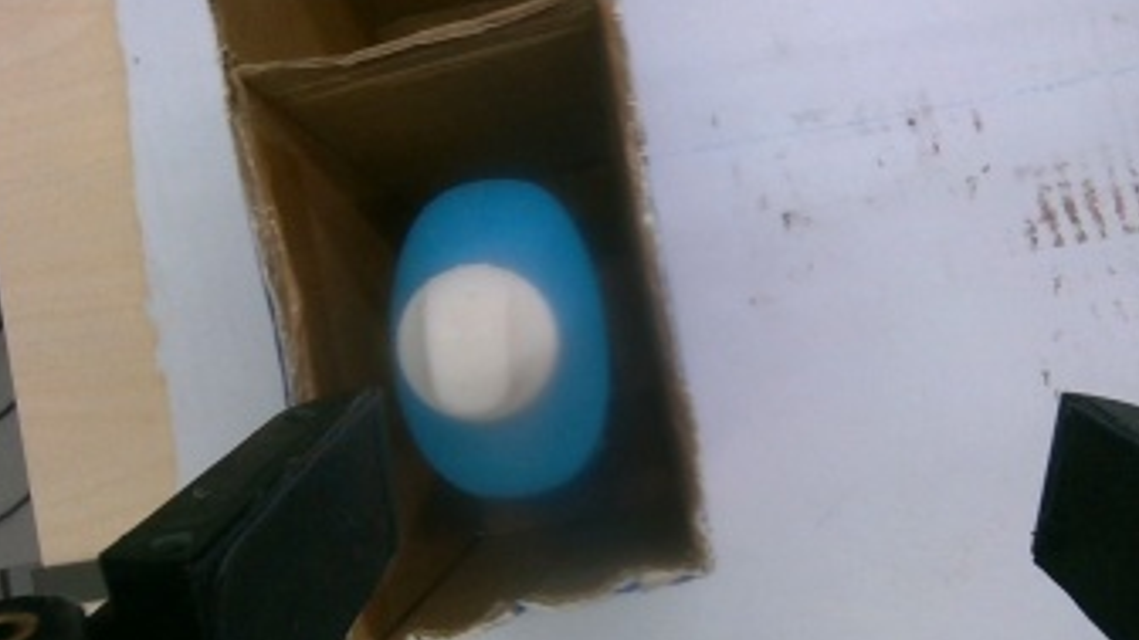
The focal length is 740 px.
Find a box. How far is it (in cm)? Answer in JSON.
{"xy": [428, 76], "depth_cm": 20.5}
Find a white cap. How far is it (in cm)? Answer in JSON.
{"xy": [479, 343], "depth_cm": 15.0}
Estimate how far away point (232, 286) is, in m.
0.350
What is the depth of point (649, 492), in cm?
32.2
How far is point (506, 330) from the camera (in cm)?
15.2
